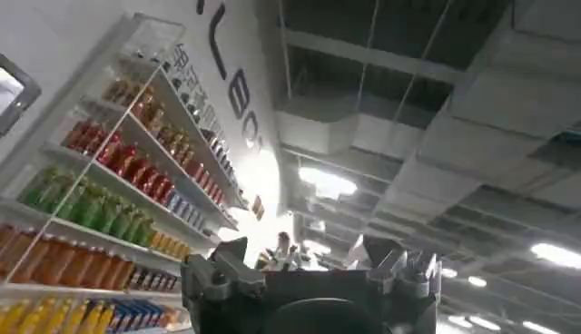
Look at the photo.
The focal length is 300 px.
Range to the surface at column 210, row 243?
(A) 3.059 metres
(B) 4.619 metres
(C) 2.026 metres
(A)
